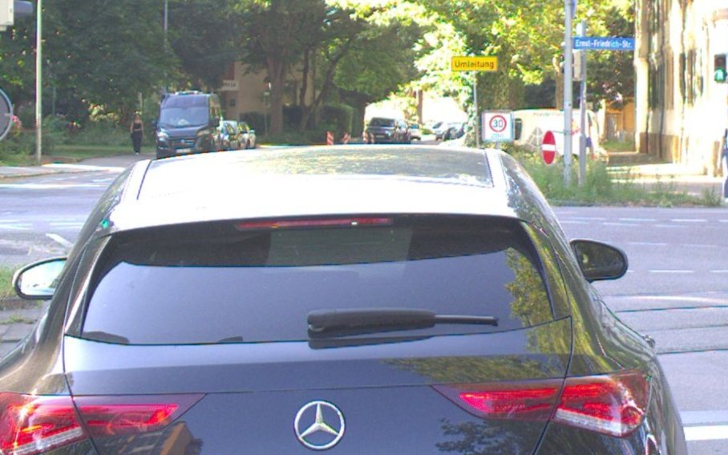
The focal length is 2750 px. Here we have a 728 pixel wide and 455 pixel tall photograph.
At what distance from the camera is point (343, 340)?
597 cm

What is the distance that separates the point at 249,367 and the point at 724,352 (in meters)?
12.9

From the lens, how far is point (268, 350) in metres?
6.08

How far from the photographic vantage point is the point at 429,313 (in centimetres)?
610

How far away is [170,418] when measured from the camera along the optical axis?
5.93 metres

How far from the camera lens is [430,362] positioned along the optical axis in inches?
238

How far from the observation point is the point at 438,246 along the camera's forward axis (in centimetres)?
632

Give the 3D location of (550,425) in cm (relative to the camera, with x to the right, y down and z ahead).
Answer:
(41, 43, 604)

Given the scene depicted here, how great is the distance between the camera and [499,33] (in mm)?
67125

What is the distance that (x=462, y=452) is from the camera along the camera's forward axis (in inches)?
235

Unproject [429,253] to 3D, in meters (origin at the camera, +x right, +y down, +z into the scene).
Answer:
(0.15, 0.06, 6.14)

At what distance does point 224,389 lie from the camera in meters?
6.00

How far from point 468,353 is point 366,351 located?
23 cm

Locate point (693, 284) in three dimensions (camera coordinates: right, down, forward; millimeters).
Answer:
(3029, 526, 25242)
